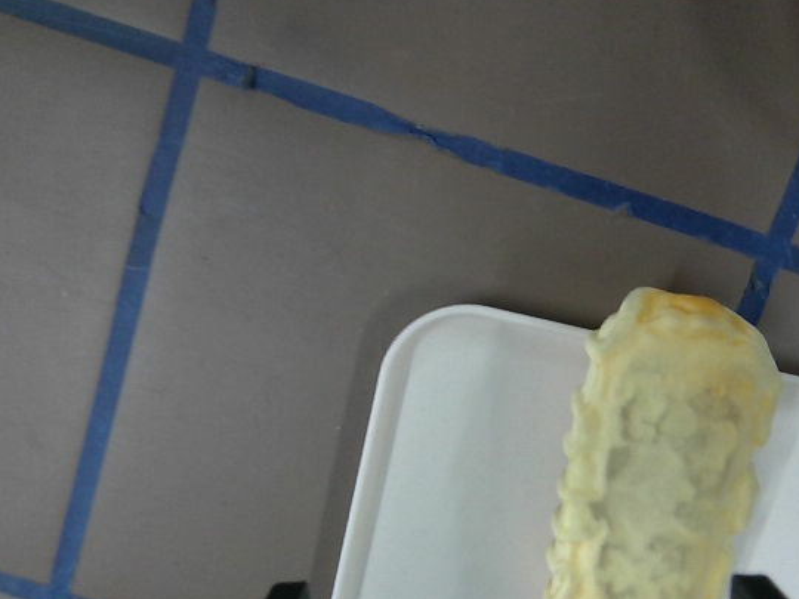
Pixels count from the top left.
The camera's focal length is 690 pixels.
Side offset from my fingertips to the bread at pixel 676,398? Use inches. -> 2 inches right
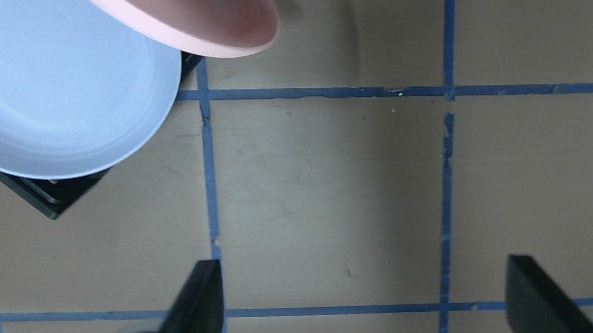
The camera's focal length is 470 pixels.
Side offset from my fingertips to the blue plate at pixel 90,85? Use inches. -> 9 inches left
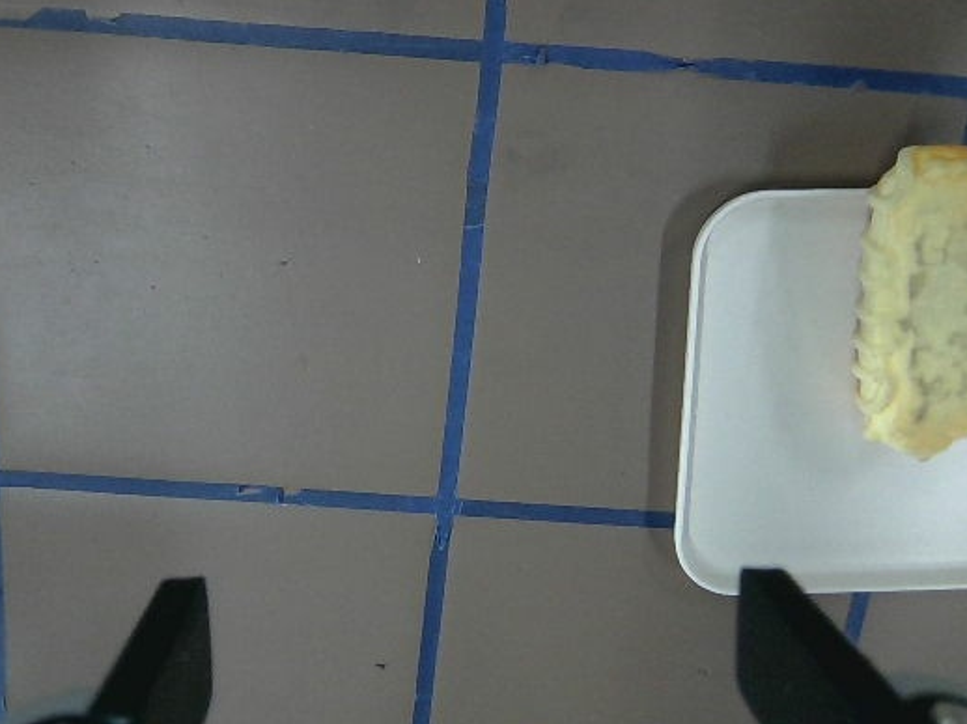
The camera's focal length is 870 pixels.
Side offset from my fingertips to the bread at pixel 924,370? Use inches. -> 9 inches right
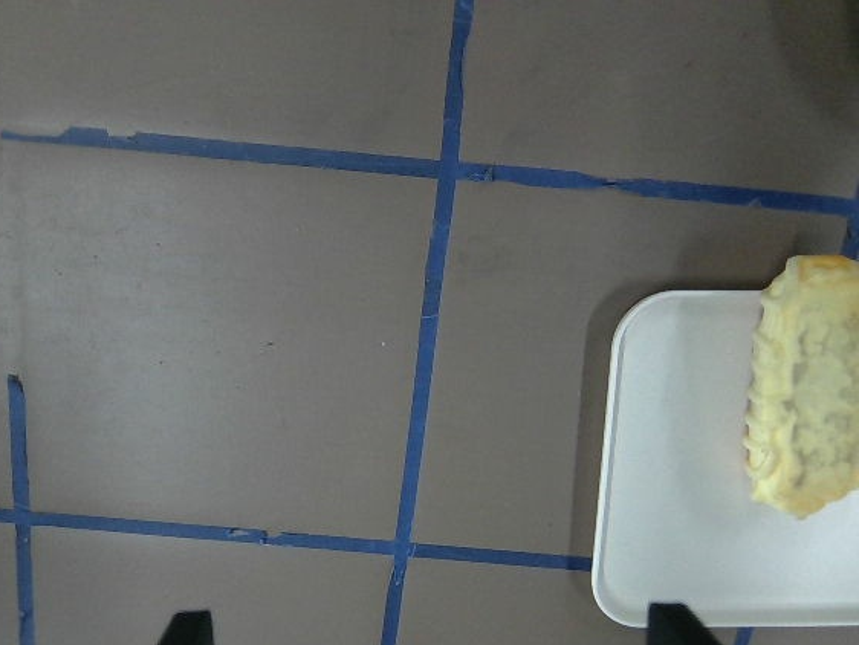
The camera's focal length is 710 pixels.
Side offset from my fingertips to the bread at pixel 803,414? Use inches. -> 9 inches right
